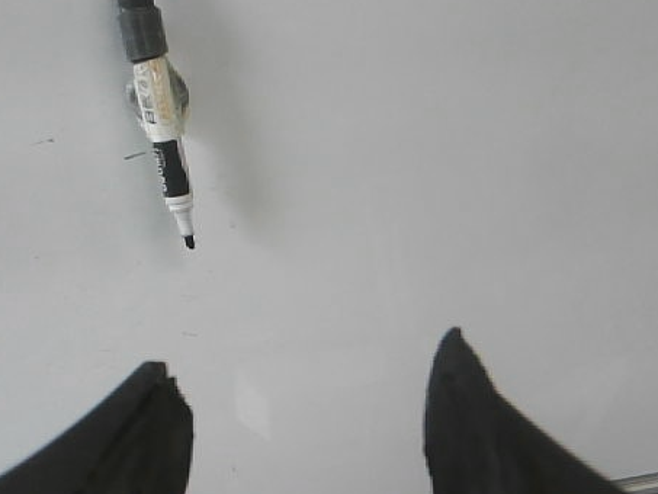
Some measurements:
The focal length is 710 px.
What's the distance from my viewpoint to the spot at pixel <50, 419>, in cm? Number only. 41.1
Is the separation between the spot at pixel <87, 69> and the camera under 10 centimetres? Yes or no? No.
depth from camera for the spot at pixel <472, 51>
Give it in cm. Number only. 39.7
Give me the depth of the spot at pixel <115, 218>. Give it in cm. Number only. 38.0
What's the distance from my viewpoint to the spot at pixel <144, 160>, in cm? Number only. 37.4
Distance between the spot at pixel <144, 160> and the spot at pixel <115, 218> please
Give it in cm. Number only. 3.5
In this picture, how far from the camera is the spot at pixel <170, 272>, in cm? Number only. 39.9
